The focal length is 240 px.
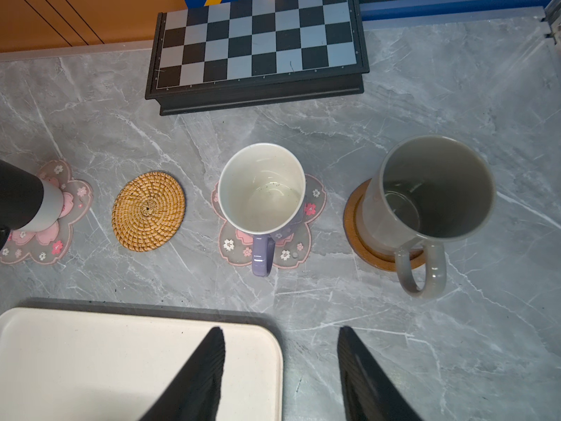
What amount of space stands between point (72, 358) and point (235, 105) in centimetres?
37.6

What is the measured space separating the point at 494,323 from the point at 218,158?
0.376 metres

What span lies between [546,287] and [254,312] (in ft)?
1.046

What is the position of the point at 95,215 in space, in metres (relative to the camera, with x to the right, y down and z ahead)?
(-0.270, 0.006, 0.344)

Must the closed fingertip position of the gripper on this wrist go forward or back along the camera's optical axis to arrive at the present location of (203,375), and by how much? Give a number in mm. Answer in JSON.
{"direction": "back", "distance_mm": 23}

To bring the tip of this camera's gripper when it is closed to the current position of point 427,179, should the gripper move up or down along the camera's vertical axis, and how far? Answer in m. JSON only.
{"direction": "up", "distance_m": 0.077}

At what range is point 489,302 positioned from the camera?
0.847 feet

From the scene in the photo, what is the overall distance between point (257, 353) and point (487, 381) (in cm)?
23.7

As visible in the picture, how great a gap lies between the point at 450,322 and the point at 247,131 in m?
0.333

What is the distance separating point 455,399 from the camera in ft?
0.794

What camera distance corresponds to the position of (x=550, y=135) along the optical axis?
0.292 meters

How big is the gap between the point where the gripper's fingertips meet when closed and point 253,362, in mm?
208

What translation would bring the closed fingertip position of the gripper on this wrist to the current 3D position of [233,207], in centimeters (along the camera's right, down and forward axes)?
(-4.9, -5.1, 15.6)

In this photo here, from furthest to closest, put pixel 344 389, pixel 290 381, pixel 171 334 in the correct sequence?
pixel 171 334 > pixel 290 381 > pixel 344 389

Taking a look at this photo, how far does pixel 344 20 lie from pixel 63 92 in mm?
488

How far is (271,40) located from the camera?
1.102 feet

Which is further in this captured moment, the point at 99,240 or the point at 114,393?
the point at 99,240

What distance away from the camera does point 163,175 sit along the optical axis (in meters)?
0.340

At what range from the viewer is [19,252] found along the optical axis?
0.342 m

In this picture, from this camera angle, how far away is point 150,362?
28.4cm

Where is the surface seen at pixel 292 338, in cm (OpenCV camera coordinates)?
(1.3, 13.5, 27.3)

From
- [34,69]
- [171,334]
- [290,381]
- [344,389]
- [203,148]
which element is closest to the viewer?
[344,389]

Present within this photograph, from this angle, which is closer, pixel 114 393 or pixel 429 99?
pixel 114 393

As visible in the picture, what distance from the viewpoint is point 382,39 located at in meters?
0.358

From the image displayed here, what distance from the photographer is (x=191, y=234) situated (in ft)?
1.046

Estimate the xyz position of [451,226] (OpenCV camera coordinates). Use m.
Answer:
(0.148, 0.012, 0.206)
